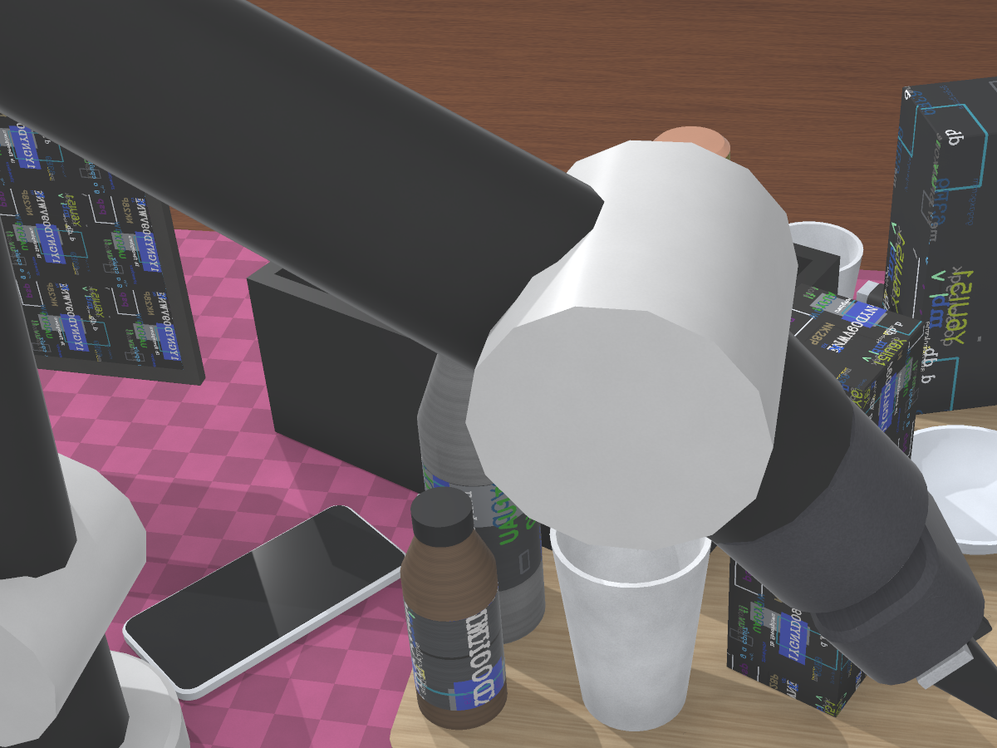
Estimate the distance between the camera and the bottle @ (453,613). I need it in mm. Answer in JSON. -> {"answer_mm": 781}
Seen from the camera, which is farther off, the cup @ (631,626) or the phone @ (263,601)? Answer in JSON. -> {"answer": "phone"}
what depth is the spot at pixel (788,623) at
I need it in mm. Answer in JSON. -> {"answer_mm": 805}
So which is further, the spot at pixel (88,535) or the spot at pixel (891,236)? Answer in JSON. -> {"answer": "spot at pixel (891,236)"}
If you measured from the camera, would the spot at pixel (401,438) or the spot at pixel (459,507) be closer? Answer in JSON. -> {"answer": "spot at pixel (459,507)"}
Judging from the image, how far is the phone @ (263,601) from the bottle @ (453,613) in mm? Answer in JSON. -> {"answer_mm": 169}
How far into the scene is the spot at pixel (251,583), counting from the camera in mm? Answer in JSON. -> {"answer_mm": 921}
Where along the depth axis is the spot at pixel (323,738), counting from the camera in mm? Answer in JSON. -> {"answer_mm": 833}
